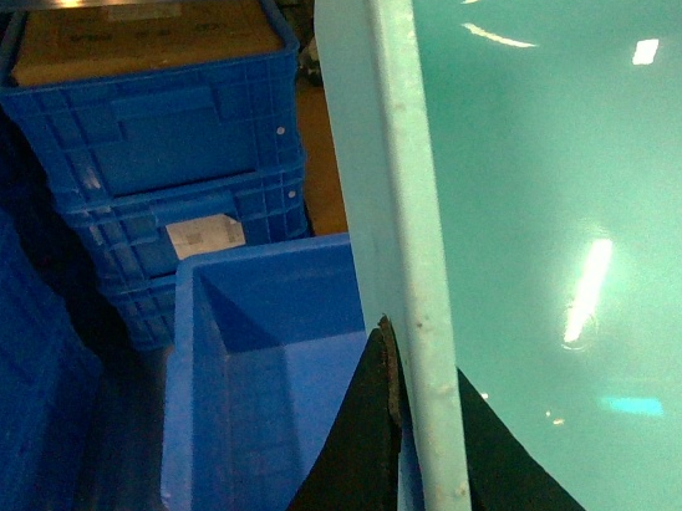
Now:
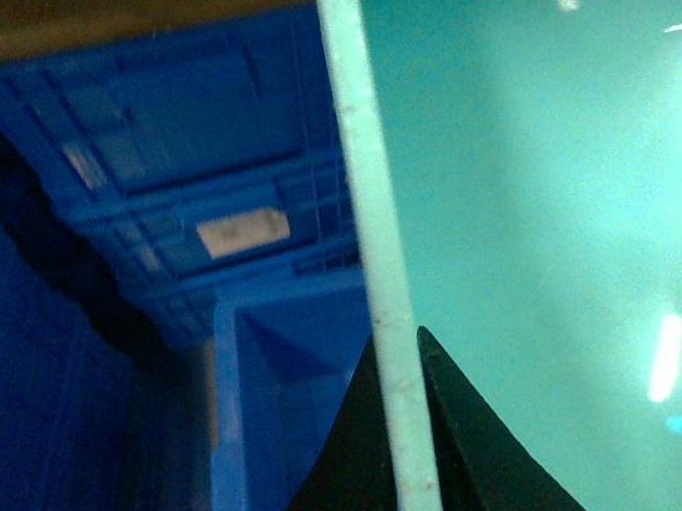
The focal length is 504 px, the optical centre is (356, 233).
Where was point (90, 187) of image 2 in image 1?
[85, 187]
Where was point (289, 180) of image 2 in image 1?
[244, 192]
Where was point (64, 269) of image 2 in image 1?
[51, 268]
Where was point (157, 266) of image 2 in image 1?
[132, 264]
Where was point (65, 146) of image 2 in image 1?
[71, 151]
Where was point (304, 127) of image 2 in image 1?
[256, 148]
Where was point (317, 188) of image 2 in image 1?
[267, 201]
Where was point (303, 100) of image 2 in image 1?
[255, 126]
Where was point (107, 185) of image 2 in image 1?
[99, 187]
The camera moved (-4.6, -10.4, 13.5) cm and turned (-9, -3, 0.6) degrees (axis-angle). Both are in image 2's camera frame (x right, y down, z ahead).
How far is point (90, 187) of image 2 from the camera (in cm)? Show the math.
Same point in image 1: (85, 187)
Lens distortion: small
Corrected for the turn = (85, 187) rotated by (9, 3, -0.6) degrees = (111, 110)
Parallax in y = 110 − 187 = -77 px
Pixels from centre = 110 − 233 = -123 px
Depth = (focal length × move down − pixels from centre × move ahead) / parallax = (504 × (-10.4) − (-123) × 13.5) / (-77) = (-5241.6 − (-1660.5)) / (-77) = -3581.1 / (-77) = 46.5 cm
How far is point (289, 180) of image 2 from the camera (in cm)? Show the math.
Same point in image 1: (244, 192)
Lens distortion: small
Corrected for the turn = (244, 192) rotated by (9, 3, -0.6) degrees = (268, 113)
Parallax in y = 113 − 180 = -67 px
Pixels from centre = 113 − 233 = -120 px
Depth = (focal length × move down − pixels from centre × move ahead) / parallax = (504 × (-10.4) − (-120) × 13.5) / (-67) = (-5241.6 − (-1620)) / (-67) = -3621.6 / (-67) = 54.1 cm
